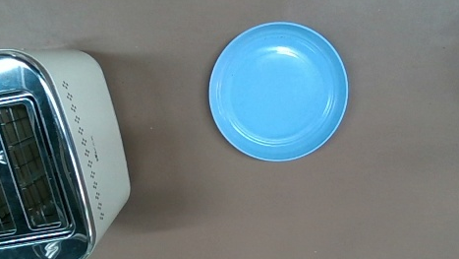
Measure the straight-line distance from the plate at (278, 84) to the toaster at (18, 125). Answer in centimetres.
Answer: 33.9 cm
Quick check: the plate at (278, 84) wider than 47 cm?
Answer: no
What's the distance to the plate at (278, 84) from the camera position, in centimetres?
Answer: 55.5 cm
